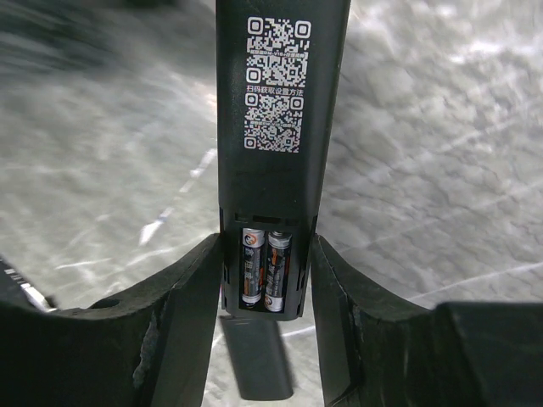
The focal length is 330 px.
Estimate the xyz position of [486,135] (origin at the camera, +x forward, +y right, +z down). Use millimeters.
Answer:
(155, 98, -31)

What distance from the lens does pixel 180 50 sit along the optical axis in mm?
176

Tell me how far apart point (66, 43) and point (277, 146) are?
0.160 meters

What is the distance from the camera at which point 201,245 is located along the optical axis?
12.9 centimetres

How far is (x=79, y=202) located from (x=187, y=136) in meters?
0.096

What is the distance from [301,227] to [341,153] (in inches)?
2.34

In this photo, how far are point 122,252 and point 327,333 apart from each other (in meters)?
0.177

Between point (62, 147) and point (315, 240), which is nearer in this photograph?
point (315, 240)

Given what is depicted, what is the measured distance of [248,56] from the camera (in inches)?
3.95

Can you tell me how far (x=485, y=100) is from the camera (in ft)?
0.496

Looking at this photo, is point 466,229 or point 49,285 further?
point 49,285

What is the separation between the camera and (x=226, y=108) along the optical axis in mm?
109

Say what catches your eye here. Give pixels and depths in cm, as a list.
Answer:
- remote [280,127]: 11.1 cm

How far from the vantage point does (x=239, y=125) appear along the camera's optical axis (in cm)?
11.1

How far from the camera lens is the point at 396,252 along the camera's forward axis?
0.183m

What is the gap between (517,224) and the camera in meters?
0.164

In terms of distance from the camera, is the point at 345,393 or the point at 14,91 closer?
the point at 345,393

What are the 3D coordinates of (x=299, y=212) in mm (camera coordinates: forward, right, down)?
(127, 8, 4)
